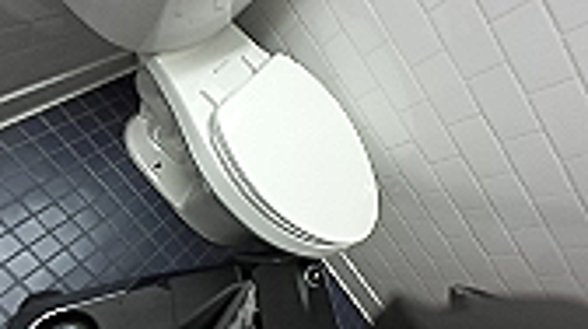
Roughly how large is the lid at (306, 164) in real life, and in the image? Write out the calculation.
True size ≈ 41.7 cm
Opposite edges: (241, 93), (369, 232)
Size in the image = sqrt((369 - 241)^2 + (232 - 93)^2) = 189 px
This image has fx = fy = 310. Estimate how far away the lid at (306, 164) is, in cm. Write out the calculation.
Distance = focal length * true size / size in the image = 310 * 41.7 / 189 = 68.4 cm
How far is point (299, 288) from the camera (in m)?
0.80
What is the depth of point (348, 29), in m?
0.70
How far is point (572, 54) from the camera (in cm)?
51.7
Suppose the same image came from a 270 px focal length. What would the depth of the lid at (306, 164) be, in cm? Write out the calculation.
Distance = focal length * true size / size in the image = 270 * 41.7 / 189 = 59.6 cm
